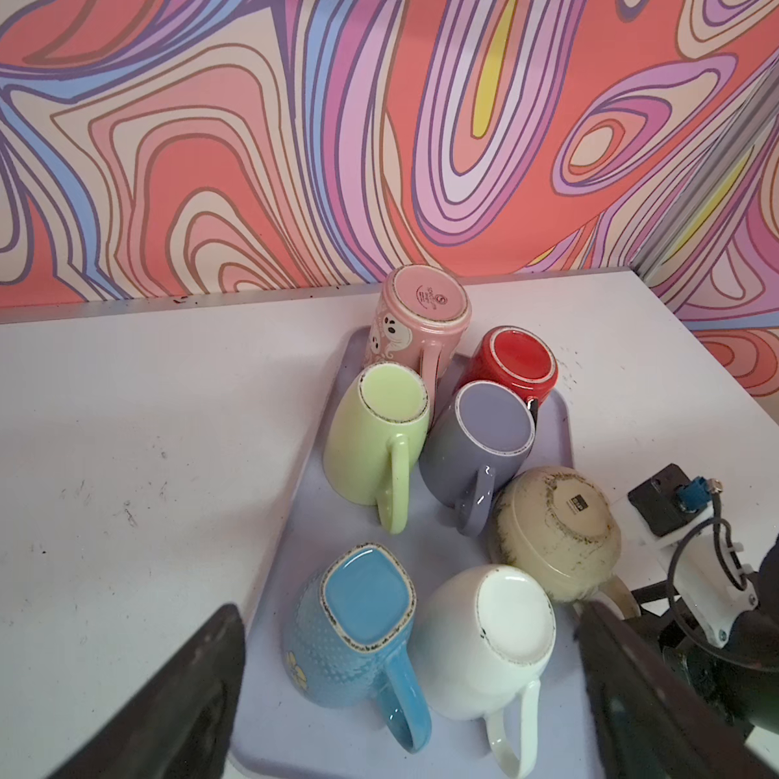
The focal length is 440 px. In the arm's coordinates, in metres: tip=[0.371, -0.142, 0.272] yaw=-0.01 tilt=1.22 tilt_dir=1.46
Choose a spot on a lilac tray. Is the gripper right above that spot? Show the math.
Lilac tray: pixel (297, 739)
Where the gripper would land: (299, 752)
Error right in the image ≈ -0.001 m
Error up in the image ≈ 0.006 m
Image right, in the arm's axes = (cos(yaw), sin(yaw)) = (cos(-0.01), sin(-0.01)) = (1.000, -0.010)
Image up, in the arm's axes = (-sin(yaw), cos(yaw)) = (0.010, 1.000)
Move = error right × image right + error up × image up = -0.001 × (1.000, -0.010) + 0.006 × (0.010, 1.000) = (-0.001, 0.006) m
Goal = tip + move = (0.371, -0.142) + (-0.001, 0.006) = (0.370, -0.136) m
Distance to move = √((-0.001)² + 0.006²) = 0.006 m
Lined up (within 0.02 m)? 0.006 < 0.02, so yes
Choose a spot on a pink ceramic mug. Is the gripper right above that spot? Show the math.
Pink ceramic mug: pixel (422, 317)
Where the gripper would land: (299, 752)
Error right in the image ≈ 0.050 m
Error up in the image ≈ 0.267 m
Image right, in the arm's axes = (cos(yaw), sin(yaw)) = (cos(-0.01), sin(-0.01)) = (1.000, -0.010)
Image up, in the arm's axes = (-sin(yaw), cos(yaw)) = (0.010, 1.000)
Move = error right × image right + error up × image up = 0.050 × (1.000, -0.010) + 0.267 × (0.010, 1.000) = (0.053, 0.267) m
Goal = tip + move = (0.371, -0.142) + (0.053, 0.267) = (0.424, 0.125) m
Distance to move = √(0.053² + 0.267²) = 0.272 m
Lined up (within 0.02 m)? 0.272 ≥ 0.02, so no
